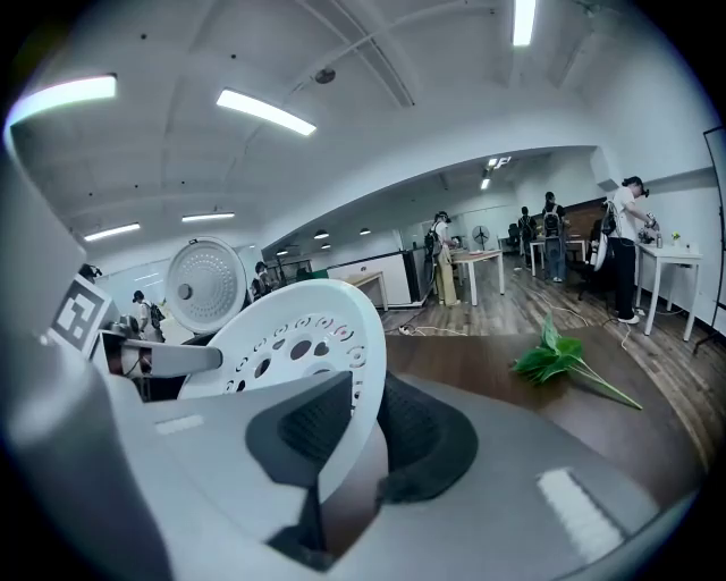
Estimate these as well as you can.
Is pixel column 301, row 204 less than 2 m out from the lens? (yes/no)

No

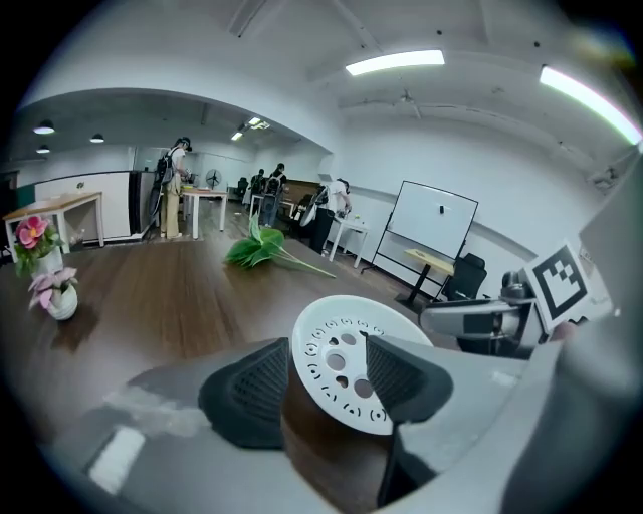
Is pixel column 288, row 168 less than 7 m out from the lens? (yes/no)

Yes

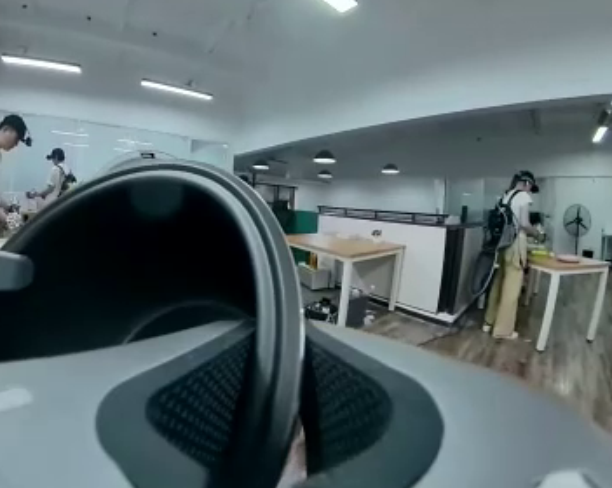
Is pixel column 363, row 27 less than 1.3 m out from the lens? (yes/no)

No

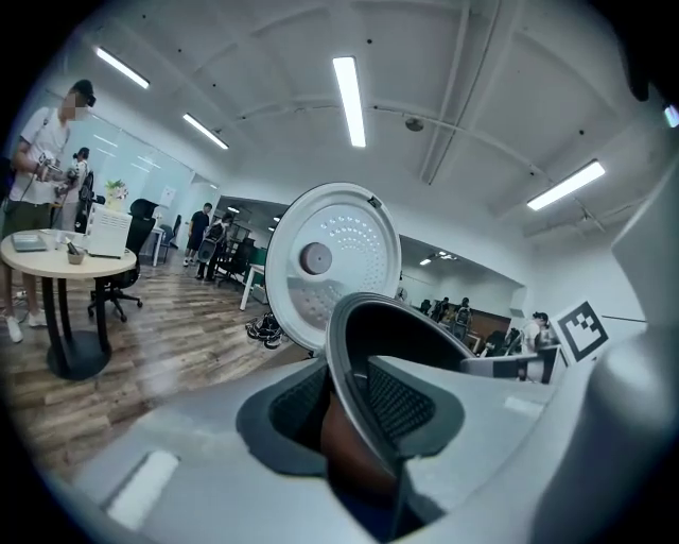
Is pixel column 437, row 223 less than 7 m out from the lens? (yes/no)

Yes

